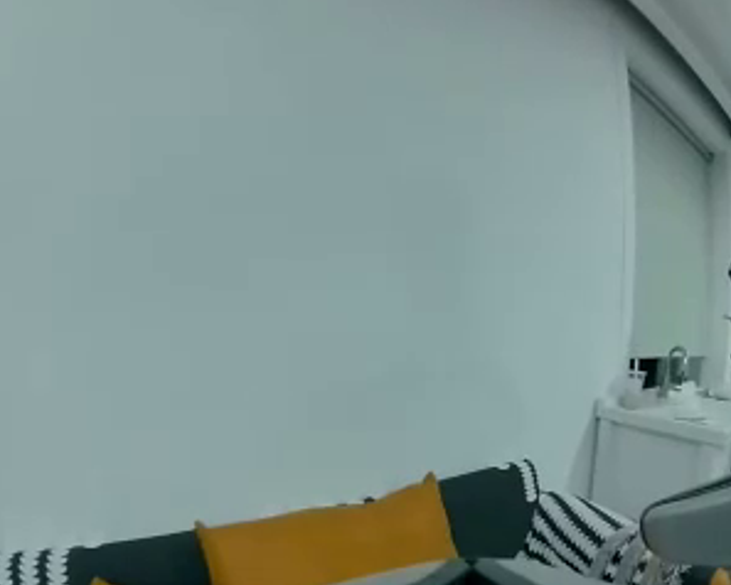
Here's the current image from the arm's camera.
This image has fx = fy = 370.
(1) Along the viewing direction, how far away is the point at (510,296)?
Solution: 40.7 inches
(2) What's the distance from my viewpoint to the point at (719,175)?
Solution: 78.3 inches
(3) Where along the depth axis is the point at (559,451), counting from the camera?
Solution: 41.7 inches
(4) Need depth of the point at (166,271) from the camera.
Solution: 29.9 inches
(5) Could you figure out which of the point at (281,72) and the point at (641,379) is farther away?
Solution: the point at (641,379)
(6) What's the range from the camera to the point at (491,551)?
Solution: 31.4 inches
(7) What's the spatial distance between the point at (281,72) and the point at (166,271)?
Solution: 19.9 inches
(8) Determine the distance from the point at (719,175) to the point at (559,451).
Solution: 102.5 inches
